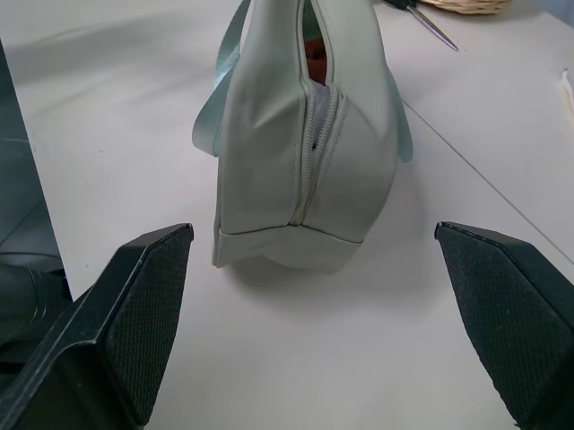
<question>How far from pixel <308, 98> is pixel <461, 137>, in cm? Tell me briefly.</question>
<answer>Approximately 29.5 centimetres.</answer>
<question>How far from pixel <479, 279> is pixel <293, 28>, in cm? Tell me briefly.</question>
<answer>Approximately 14.0 centimetres.</answer>
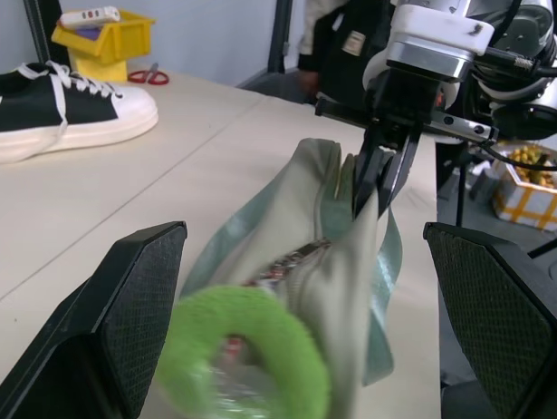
<question>How far from pixel <532, 327> is pixel <306, 267>, in cm? Tell me briefly.</question>
<answer>Approximately 11.9 centimetres.</answer>
<question>How far from pixel <107, 124> is pixel <32, 136>, in cm? Tell me briefly.</question>
<answer>Approximately 9.8 centimetres.</answer>
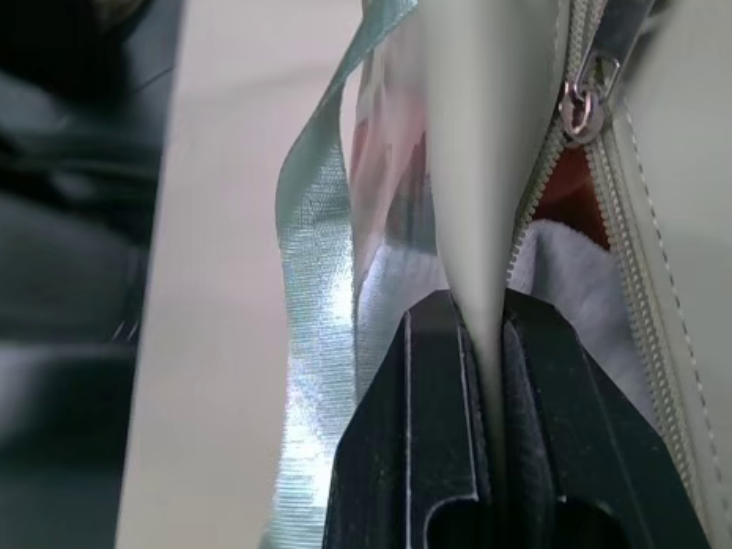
<question>How far from pixel <660, 348> is pixel <592, 79>, in cm? Tell me briefly.</question>
<answer>Approximately 4.1 centimetres.</answer>
<question>How far from pixel <687, 318> is pixel <712, 532>, in cm? Tell me briefly.</question>
<answer>Approximately 2.8 centimetres.</answer>
